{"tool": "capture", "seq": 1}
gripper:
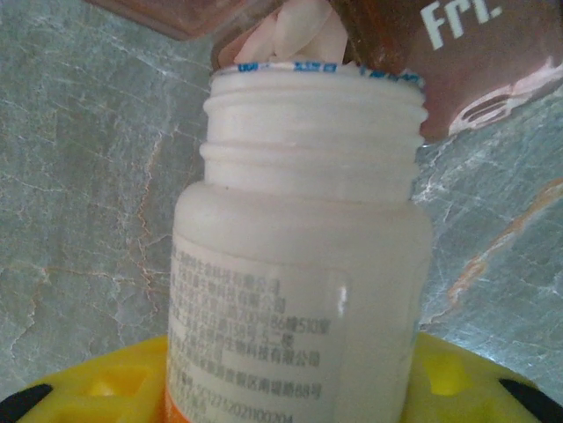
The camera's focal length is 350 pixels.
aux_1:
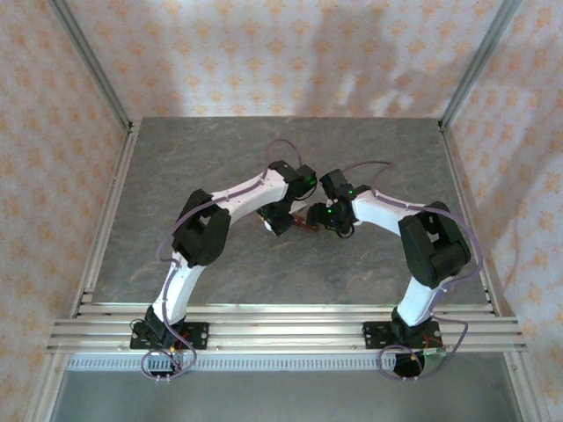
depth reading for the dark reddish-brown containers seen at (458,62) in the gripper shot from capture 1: 6.0 centimeters.
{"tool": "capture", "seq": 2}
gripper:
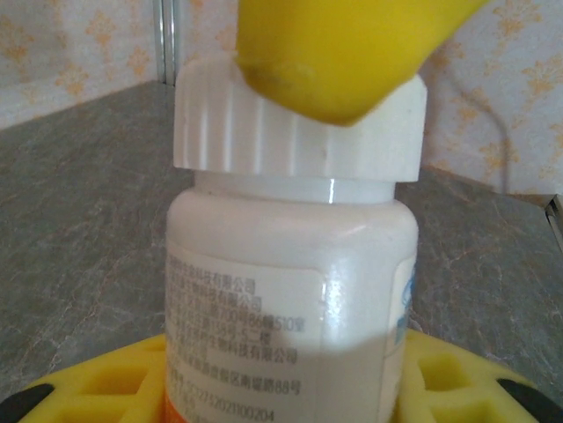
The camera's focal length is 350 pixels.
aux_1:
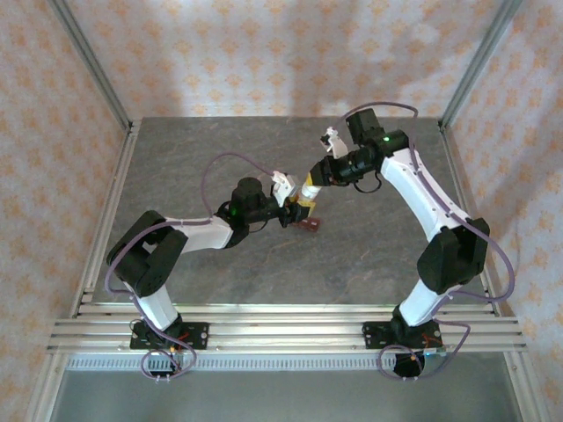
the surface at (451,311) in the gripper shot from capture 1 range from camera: 12.3 centimeters.
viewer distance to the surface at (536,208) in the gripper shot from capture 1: 9.6 centimeters.
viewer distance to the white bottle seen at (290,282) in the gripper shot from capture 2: 5.0 centimeters.
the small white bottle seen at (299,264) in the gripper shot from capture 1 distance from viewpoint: 5.0 centimeters.
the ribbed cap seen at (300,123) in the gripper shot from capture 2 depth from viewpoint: 5.0 centimeters.
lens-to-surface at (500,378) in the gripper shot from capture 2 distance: 6.2 centimeters.
